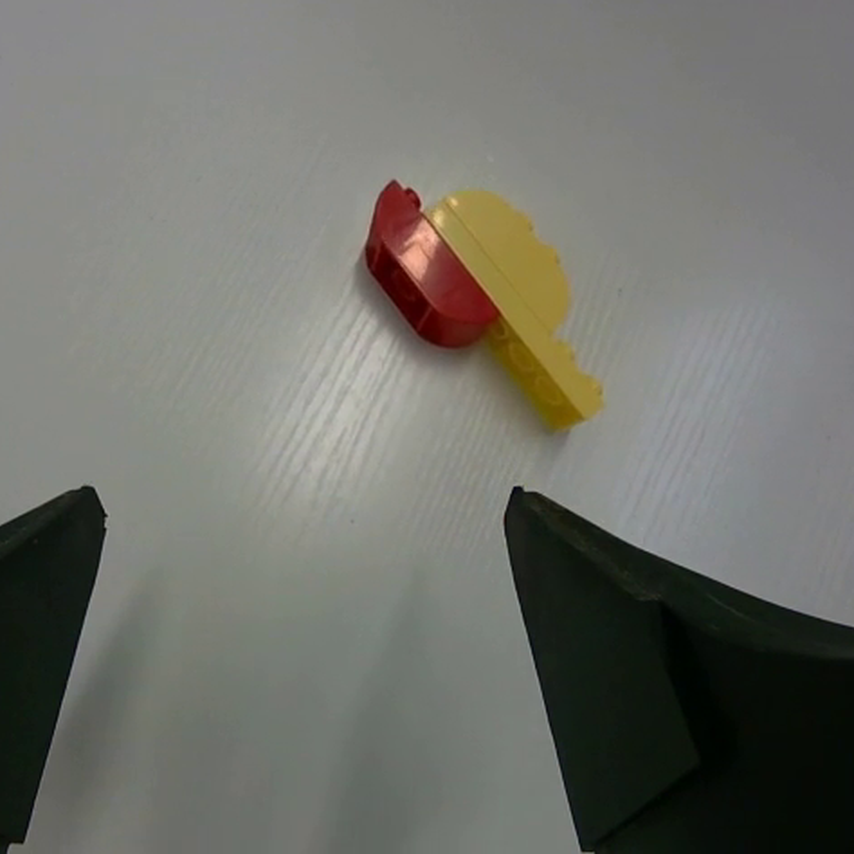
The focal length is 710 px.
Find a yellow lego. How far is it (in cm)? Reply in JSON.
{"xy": [516, 269], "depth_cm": 25.0}
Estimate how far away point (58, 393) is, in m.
0.266
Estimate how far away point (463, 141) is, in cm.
29.3
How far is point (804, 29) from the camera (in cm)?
31.2
